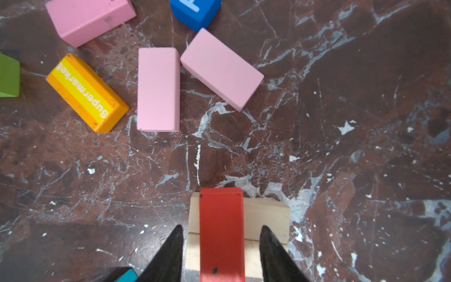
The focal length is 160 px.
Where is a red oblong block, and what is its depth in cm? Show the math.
Location: (219, 201)
Endpoints: (199, 235), (243, 234)
Size in pixels = sqrt((243 - 199)**2 + (235 - 234)**2) = 44 px
Actual size ~ 2.8 cm
Distance = focal length * actual size / size in pixels = 160 * 2.8 / 44 = 10.2 cm
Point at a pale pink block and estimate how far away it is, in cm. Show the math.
Location: (158, 61)
Endpoints: (158, 131), (159, 47)
Size in pixels = sqrt((159 - 158)**2 + (131 - 47)**2) = 84 px
Actual size ~ 6.0 cm
Distance = focal length * actual size / size in pixels = 160 * 6.0 / 84 = 11.4 cm
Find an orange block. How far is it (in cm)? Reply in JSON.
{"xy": [80, 86], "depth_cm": 12.4}
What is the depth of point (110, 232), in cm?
13.5
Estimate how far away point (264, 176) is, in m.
0.133
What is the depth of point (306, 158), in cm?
13.3
